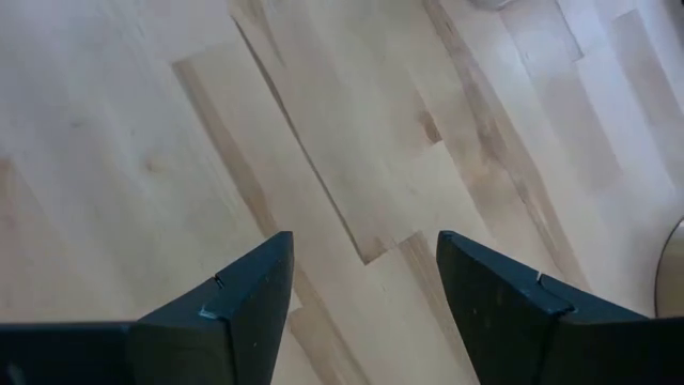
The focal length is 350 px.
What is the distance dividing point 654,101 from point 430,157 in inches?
8.56

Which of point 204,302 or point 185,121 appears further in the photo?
point 185,121

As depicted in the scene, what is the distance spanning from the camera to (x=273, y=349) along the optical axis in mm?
83

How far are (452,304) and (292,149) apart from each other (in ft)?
0.452

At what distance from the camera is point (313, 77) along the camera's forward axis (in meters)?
0.212

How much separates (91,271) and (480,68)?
26.8 centimetres

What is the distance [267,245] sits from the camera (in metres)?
0.095

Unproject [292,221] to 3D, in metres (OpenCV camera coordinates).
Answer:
(-0.029, 0.017, 0.204)

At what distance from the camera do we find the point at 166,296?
18.5cm

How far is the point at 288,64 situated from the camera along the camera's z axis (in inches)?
8.18

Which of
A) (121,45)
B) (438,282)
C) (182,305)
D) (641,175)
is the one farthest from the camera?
(641,175)

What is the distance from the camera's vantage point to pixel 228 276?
0.075 meters

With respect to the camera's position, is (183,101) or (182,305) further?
(183,101)

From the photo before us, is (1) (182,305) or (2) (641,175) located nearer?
(1) (182,305)

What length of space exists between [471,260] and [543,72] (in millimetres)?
236

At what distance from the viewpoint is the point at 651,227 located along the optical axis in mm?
280

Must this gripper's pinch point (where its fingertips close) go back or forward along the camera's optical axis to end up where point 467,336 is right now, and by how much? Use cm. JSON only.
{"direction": "back", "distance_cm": 2.1}

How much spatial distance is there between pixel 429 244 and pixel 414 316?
0.047 metres

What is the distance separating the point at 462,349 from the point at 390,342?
52 millimetres

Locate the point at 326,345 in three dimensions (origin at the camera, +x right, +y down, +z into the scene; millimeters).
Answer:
(-9, 91, 206)

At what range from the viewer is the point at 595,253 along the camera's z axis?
0.863ft

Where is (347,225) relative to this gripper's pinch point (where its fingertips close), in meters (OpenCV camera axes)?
(-0.007, 0.001, 0.104)

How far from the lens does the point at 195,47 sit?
0.638 ft

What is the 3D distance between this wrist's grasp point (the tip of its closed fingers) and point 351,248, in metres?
0.105

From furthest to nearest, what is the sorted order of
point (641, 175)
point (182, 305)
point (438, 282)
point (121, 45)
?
point (641, 175)
point (438, 282)
point (121, 45)
point (182, 305)

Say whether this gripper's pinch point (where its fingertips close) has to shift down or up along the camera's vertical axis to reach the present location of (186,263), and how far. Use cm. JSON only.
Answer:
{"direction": "down", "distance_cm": 2.0}

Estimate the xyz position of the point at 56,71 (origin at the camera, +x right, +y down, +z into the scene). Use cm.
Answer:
(-14.6, -6.2, 17.6)
